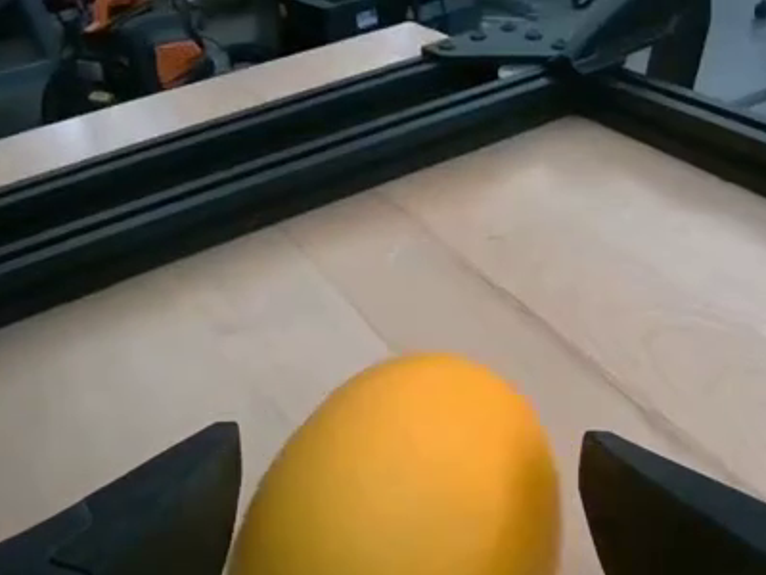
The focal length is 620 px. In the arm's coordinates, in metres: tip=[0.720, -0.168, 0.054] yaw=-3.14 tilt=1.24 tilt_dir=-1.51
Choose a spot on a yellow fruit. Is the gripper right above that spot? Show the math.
Yellow fruit: pixel (391, 570)
Going straight down, the gripper lands at: (419, 452)
Error right in the picture ≈ -0.005 m
Error up in the picture ≈ -0.024 m
Picture right, in the arm's axes = (cos(yaw), sin(yaw)) = (cos(-3.14), sin(-3.14)) = (-1.000, -0.002)
Picture up, in the arm's axes = (-sin(yaw), cos(yaw)) = (0.002, -1.000)
Move = error right × picture right + error up × picture up = -0.005 × (-1.000, -0.002) + (-0.024) × (0.002, -1.000) = (0.005, 0.024) m
New position = tip + move = (0.720, -0.168) + (0.005, 0.024) = (0.725, -0.144) m
Length of the move = √(0.005² + 0.024²) = 0.025 m
Lined up (within 0.02 m)? 0.025 ≥ 0.02, so no
